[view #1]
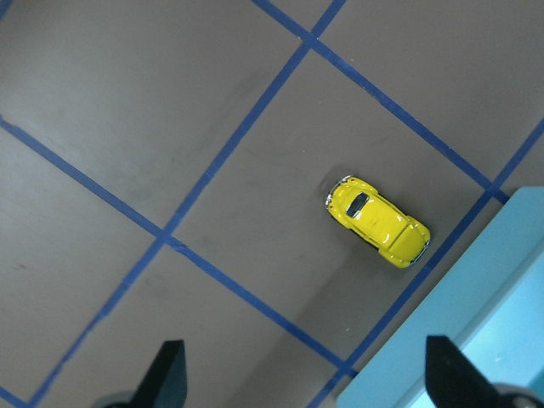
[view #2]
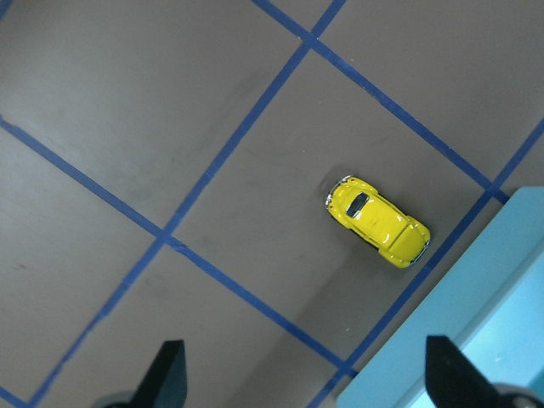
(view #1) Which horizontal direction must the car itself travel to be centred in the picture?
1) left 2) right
1)
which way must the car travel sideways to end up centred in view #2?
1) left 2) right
1)
